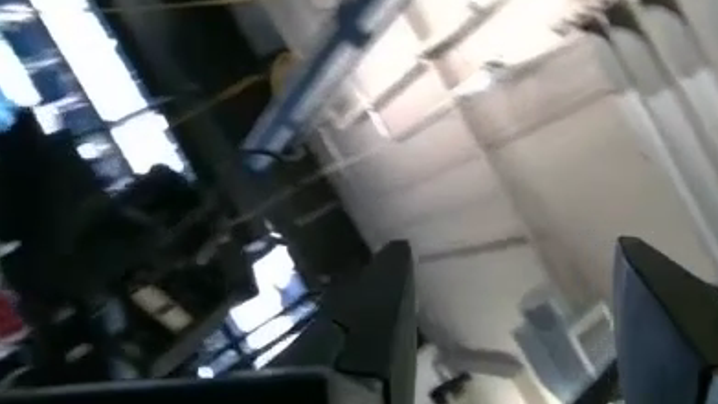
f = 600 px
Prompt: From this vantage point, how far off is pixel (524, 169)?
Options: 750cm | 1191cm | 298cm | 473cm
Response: 298cm

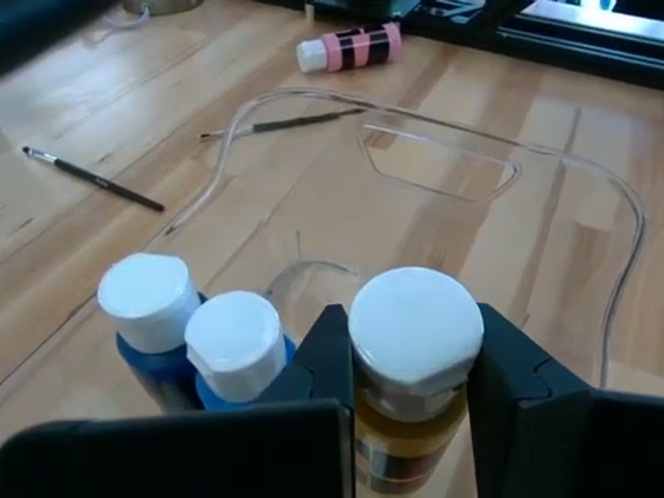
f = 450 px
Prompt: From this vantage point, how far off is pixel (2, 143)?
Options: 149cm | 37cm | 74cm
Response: 37cm

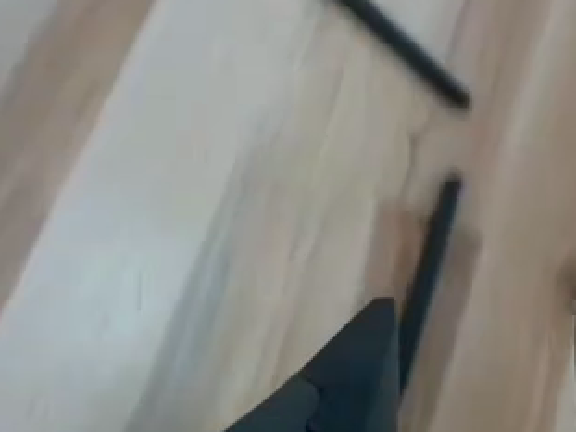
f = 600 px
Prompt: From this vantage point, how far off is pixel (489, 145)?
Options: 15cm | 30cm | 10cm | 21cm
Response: 21cm

